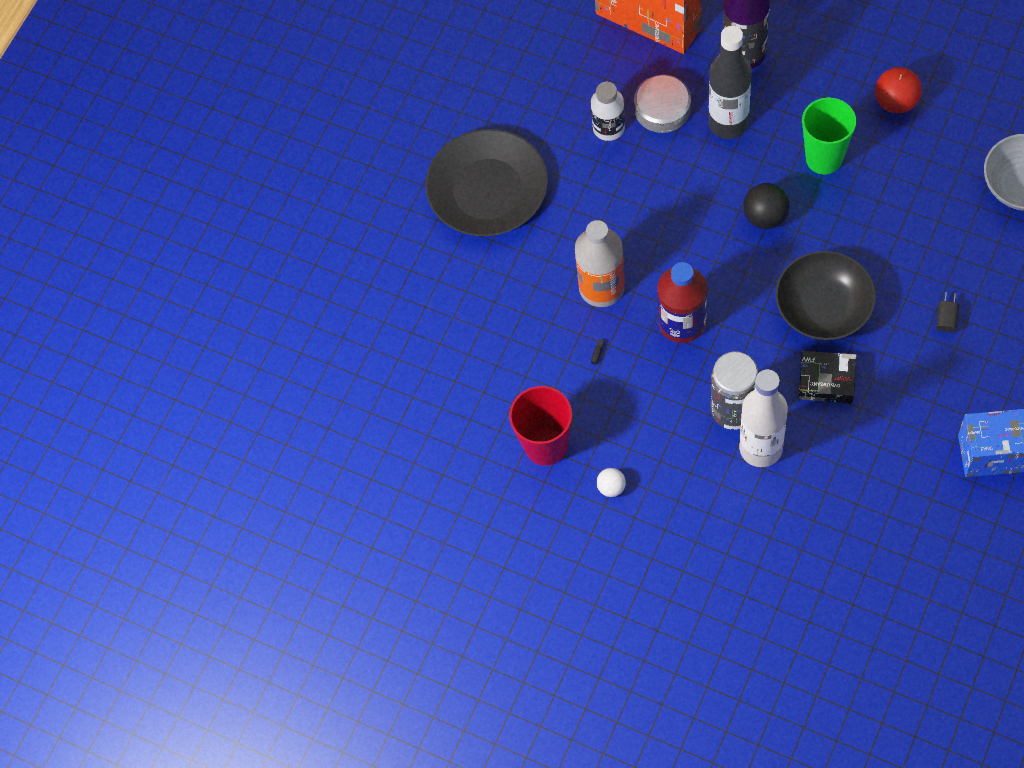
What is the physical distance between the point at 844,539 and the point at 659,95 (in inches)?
28.81

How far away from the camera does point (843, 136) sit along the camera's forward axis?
9.415ft

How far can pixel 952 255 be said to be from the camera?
282.6 centimetres

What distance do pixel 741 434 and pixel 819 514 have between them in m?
0.155

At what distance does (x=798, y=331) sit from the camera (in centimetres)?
275.7

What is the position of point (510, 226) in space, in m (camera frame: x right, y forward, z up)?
(-0.002, 2.879, 0.231)

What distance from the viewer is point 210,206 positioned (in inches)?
116.48

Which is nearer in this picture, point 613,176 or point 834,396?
point 834,396

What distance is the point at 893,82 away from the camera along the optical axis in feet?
9.444

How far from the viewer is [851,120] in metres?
2.820

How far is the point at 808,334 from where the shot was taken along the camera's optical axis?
2.767 m

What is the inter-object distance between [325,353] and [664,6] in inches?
28.29

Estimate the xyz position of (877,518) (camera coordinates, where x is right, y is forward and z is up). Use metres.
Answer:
(0.498, 2.676, -0.183)

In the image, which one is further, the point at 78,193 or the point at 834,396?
the point at 78,193

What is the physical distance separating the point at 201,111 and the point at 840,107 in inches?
38.29

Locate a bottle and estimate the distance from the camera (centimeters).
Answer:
(607, 112), 288.0 centimeters

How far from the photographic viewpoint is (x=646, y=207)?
2898mm

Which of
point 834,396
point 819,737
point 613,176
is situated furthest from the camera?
point 613,176
